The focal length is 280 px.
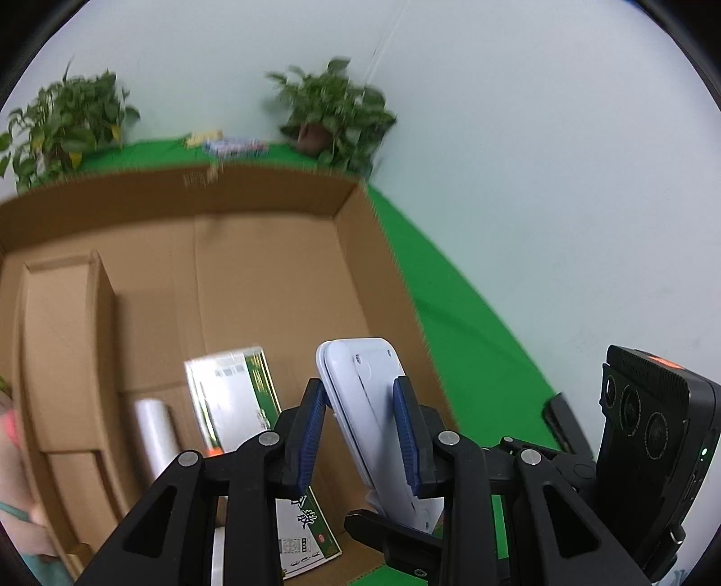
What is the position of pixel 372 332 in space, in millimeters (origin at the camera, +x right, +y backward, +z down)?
(12, -269, 20)

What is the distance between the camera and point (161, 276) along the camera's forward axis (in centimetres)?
19.2

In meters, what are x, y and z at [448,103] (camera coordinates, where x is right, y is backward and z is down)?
(0.233, -0.550, -0.551)

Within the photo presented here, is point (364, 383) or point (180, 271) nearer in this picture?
point (364, 383)

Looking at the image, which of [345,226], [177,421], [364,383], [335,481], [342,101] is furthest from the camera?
[342,101]

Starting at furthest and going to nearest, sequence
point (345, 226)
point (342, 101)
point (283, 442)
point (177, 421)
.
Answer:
point (342, 101), point (345, 226), point (177, 421), point (283, 442)

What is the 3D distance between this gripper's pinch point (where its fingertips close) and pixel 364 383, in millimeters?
16

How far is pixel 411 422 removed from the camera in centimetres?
8.8

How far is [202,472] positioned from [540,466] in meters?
0.099

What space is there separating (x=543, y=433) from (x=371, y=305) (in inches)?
15.02

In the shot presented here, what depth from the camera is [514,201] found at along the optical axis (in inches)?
19.36

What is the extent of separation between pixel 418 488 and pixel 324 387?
2.45 inches

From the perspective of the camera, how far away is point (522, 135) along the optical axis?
430 mm

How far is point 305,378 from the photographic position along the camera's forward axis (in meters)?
0.227

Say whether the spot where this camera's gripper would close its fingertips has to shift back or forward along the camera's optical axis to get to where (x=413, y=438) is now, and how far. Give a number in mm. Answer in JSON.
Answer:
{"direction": "back", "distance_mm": 49}

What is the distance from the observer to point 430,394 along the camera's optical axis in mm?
219

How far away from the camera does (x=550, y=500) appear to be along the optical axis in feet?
0.162

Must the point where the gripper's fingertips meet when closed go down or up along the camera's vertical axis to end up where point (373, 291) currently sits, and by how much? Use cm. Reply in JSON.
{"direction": "up", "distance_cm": 5.4}

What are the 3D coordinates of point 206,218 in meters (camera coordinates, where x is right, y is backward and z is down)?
(-0.145, -0.222, -0.089)

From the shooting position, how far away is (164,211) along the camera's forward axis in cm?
18.7

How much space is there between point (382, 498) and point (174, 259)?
0.238m

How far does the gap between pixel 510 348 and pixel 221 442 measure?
0.519 metres

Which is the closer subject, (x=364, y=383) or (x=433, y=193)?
(x=364, y=383)

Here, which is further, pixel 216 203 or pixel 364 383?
pixel 216 203

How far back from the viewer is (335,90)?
652mm

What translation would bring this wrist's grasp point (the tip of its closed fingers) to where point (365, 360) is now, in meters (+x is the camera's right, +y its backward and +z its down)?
(0.002, 0.008, -0.013)

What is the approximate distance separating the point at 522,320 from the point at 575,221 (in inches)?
9.52
